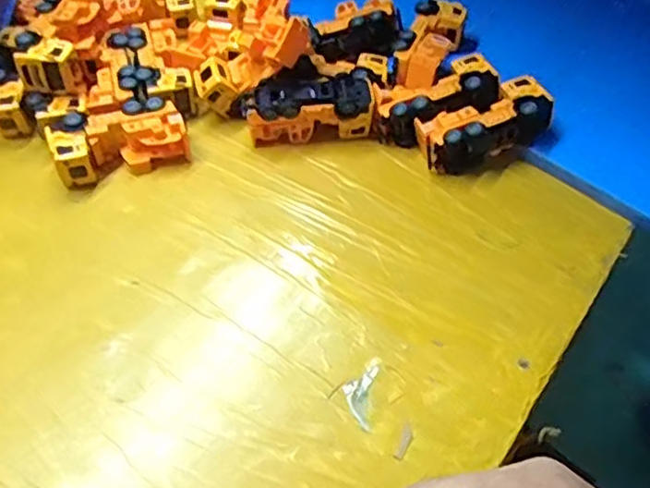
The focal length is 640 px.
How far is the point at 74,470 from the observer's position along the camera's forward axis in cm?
36.0

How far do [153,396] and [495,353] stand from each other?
218mm

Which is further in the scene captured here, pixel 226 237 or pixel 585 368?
pixel 585 368

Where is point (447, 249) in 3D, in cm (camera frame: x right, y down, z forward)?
(9.0, 0.4, 47.2)

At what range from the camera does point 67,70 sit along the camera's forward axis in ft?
1.640

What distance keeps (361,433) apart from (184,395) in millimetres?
110

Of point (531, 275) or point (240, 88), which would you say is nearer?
point (531, 275)

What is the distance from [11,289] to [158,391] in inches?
5.26

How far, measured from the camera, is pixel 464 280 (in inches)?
17.85

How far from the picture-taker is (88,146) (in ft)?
1.595

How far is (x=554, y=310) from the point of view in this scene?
0.441 metres

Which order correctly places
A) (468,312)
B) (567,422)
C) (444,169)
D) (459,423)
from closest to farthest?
(459,423) → (468,312) → (444,169) → (567,422)

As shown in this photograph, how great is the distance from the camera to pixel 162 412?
38.4cm

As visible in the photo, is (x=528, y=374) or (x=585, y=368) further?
(x=585, y=368)

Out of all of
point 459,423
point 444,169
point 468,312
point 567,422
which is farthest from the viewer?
point 567,422

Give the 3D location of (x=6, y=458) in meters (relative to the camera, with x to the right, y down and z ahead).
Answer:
(-0.182, 0.122, 0.364)

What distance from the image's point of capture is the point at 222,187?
0.503m

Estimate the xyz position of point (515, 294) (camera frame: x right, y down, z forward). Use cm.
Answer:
(13.4, 3.5, 44.8)

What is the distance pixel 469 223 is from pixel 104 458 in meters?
0.300

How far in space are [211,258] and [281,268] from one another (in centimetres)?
5.1

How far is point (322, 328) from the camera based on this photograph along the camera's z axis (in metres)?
0.425

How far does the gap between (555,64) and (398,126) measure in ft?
1.526

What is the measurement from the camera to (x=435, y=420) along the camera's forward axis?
0.386m
